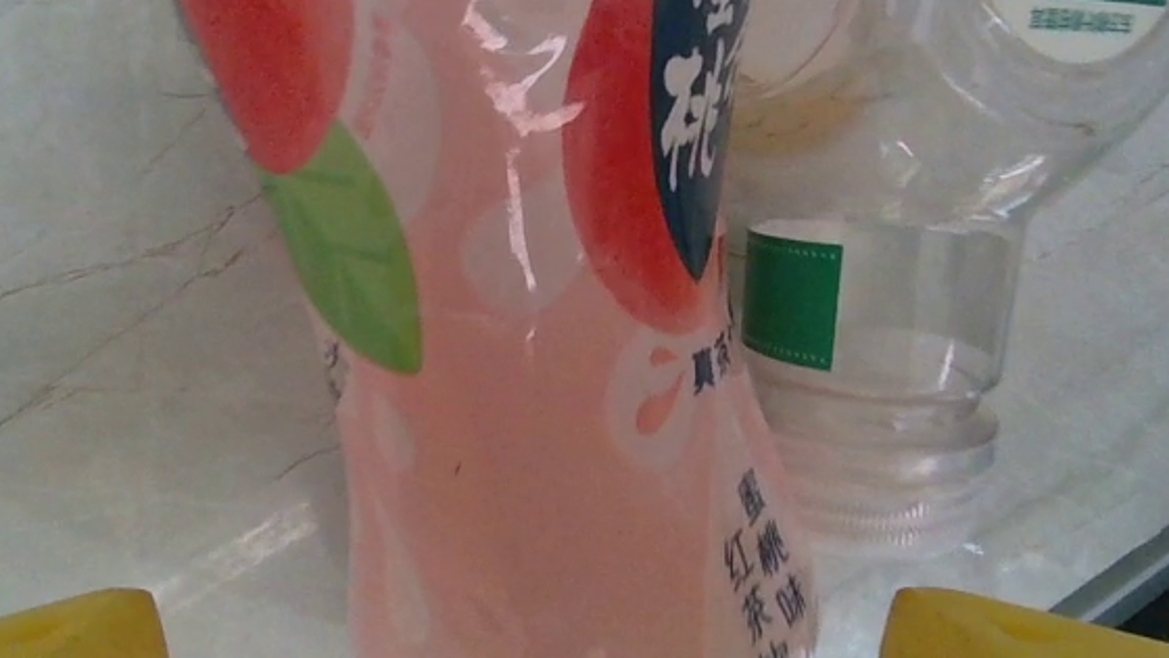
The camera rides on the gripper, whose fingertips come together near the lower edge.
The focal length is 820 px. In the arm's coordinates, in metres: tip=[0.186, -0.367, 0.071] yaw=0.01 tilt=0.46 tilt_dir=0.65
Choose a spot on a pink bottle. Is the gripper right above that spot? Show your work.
Pink bottle: pixel (529, 341)
Spot straight below the gripper: (523, 632)
Error right in the picture ~ -0.002 m
Error up in the picture ~ 0.035 m
Picture right, in the arm's axes = (cos(yaw), sin(yaw)) = (cos(0.01), sin(0.01)) = (1.000, 0.010)
Picture up, in the arm's axes = (-sin(yaw), cos(yaw)) = (-0.010, 1.000)
Move = error right * picture right + error up * picture up = -0.002 * (1.000, 0.010) + 0.035 * (-0.010, 1.000) = (-0.002, 0.035) m
Goal = tip + move = (0.186, -0.367) + (-0.002, 0.035) = (0.184, -0.332) m
Length of the move = sqrt((-0.002)**2 + 0.035**2) = 0.035 m
Lined up (within 0.02 m)? 0.035 >= 0.02, so no
